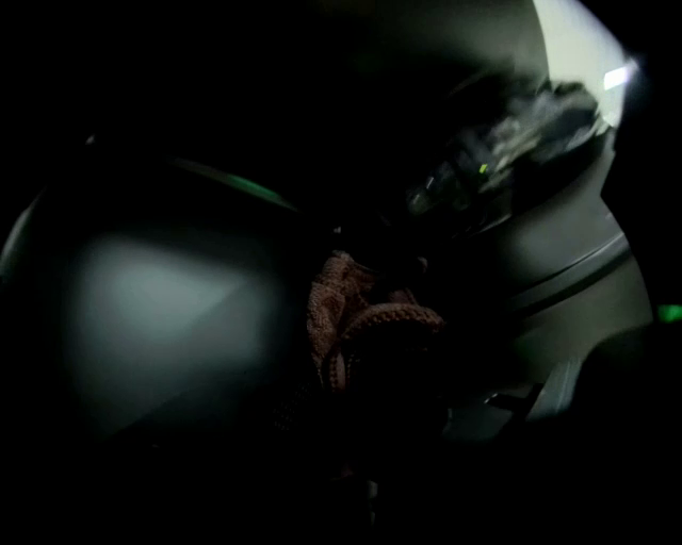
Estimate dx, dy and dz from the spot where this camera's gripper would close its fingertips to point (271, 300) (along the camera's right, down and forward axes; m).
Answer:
(-0.060, -0.031, 0.003)

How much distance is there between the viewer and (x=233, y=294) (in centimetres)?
9.6

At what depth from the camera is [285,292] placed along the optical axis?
124mm

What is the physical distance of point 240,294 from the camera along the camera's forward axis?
99 millimetres

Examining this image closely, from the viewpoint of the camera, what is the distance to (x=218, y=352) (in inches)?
3.02

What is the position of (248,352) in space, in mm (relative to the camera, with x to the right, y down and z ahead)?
(-59, 53, 89)

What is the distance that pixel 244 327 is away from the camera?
0.093 m

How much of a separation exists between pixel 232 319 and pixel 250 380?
41 millimetres

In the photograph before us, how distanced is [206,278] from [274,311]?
5.2 cm

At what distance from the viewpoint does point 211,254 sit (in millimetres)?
92

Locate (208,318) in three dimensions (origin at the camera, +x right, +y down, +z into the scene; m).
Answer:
(-0.080, 0.029, 0.079)

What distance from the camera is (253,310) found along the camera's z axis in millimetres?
101

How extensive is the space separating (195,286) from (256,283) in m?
0.041

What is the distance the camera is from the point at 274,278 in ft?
0.399

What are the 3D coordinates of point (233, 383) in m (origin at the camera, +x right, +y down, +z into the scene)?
(-0.065, 0.069, 0.075)

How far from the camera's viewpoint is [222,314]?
8.6cm

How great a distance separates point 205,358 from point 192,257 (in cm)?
6.4

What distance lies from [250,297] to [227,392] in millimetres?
63
